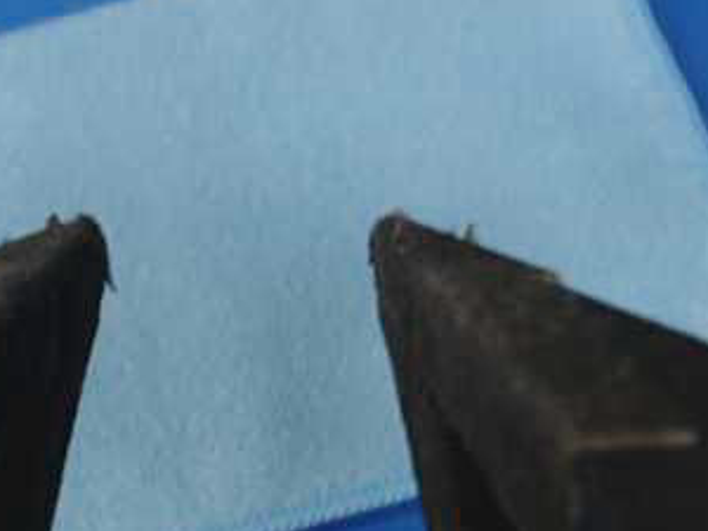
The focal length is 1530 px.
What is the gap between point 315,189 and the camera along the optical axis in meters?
0.368

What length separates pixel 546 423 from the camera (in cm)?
9.8

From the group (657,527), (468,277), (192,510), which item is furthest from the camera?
(192,510)

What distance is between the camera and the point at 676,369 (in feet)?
0.341

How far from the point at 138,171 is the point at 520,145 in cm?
9.3

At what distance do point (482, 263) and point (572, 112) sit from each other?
0.822ft

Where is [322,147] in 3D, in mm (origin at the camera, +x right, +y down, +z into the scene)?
(-8, -29, 373)

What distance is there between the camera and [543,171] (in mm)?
371

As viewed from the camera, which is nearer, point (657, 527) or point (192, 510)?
point (657, 527)

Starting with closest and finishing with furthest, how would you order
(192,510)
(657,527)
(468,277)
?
1. (657,527)
2. (468,277)
3. (192,510)

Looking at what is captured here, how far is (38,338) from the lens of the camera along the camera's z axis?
12.5 cm

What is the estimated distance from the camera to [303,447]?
1.108 feet

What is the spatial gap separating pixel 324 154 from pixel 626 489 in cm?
29.0

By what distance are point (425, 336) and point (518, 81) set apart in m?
0.258

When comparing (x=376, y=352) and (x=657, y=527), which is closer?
(x=657, y=527)

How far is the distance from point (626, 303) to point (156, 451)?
4.41 inches

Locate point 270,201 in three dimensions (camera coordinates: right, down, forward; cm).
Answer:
(-2.0, -1.5, 36.6)

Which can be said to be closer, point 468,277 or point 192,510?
point 468,277

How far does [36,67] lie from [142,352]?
8.5cm

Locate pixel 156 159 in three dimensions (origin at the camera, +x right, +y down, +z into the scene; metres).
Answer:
(-0.048, -0.026, 0.371)

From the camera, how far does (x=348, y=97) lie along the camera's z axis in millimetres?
380

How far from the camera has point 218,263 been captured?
0.359m

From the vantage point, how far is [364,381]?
0.345 metres
